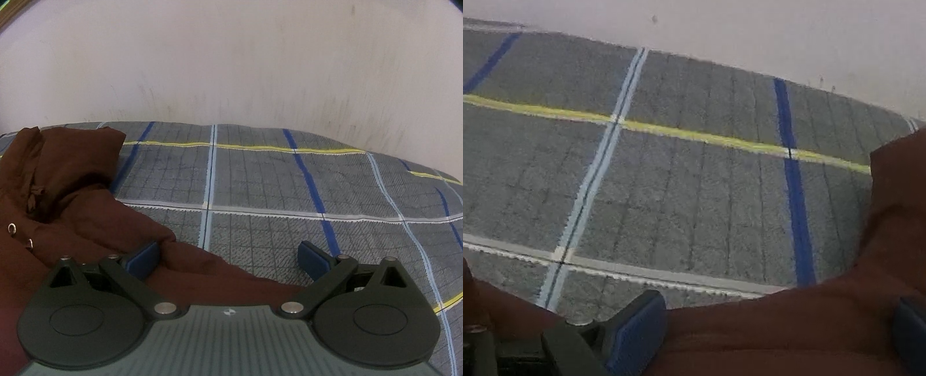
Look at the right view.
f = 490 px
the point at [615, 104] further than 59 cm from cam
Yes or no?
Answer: no
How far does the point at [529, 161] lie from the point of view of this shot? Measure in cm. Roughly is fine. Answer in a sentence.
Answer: The depth of the point at [529, 161] is 24 cm.
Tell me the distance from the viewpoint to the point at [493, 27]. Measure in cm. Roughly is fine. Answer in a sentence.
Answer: The point at [493, 27] lies at roughly 37 cm from the camera.
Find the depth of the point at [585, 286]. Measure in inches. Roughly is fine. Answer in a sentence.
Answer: The point at [585, 286] lies at roughly 7 in from the camera.
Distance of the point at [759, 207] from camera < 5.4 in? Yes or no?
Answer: no
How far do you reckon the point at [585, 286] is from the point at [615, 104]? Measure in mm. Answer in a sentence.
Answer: distance from the point at [585, 286] to the point at [615, 104] is roughly 148 mm
